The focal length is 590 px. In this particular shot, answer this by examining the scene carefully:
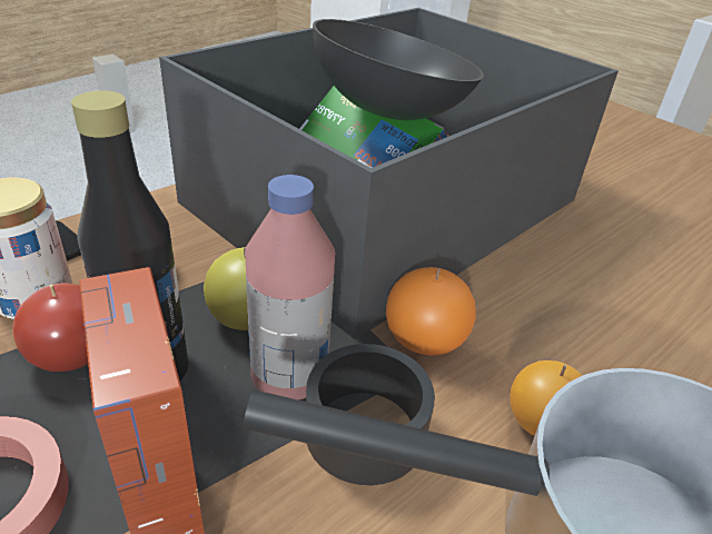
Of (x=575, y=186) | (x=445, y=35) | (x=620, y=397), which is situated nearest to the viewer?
(x=620, y=397)

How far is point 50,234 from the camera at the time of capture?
499 mm

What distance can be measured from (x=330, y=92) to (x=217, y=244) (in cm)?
24.2

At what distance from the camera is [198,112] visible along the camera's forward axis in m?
0.582

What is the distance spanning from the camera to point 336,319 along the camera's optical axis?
1.792 feet

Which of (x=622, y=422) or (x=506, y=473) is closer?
(x=506, y=473)

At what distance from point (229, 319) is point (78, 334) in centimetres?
11.7

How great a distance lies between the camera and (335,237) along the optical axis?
0.497m

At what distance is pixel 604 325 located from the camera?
57.8 cm

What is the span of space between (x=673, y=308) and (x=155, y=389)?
54.1 cm

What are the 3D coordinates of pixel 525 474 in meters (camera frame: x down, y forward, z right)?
(0.115, 0.329, 0.094)

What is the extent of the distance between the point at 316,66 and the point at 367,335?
37.7cm

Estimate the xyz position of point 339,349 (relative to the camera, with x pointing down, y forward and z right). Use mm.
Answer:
(64, 458, -12)

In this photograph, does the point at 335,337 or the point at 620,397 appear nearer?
the point at 620,397

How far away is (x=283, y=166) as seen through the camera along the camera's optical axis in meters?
0.512

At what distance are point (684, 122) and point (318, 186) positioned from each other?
6.722 ft

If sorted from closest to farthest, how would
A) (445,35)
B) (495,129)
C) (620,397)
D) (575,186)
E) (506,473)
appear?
(506,473) → (620,397) → (495,129) → (575,186) → (445,35)

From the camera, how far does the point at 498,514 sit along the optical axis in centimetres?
41.1

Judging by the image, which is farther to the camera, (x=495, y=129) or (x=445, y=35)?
(x=445, y=35)

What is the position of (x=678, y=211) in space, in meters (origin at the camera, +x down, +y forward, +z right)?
(-0.071, 0.768, 0.417)

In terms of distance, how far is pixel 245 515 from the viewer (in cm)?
39.7

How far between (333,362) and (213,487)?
121 mm

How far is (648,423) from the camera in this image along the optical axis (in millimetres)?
422
